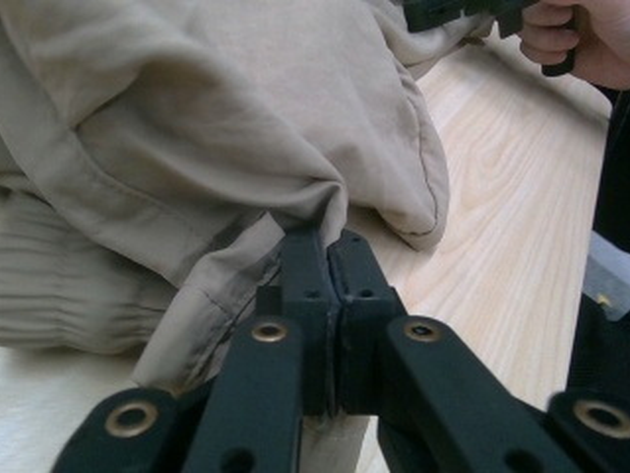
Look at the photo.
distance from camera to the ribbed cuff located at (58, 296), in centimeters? Estimated at 9.3 cm.
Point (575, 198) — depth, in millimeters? About 296 mm.
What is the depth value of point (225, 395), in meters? Close to 0.056 m.
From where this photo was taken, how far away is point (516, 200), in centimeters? Estimated at 26.3 cm.
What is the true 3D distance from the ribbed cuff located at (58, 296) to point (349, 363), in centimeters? It's about 6.8 cm.
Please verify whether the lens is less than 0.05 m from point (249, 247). No
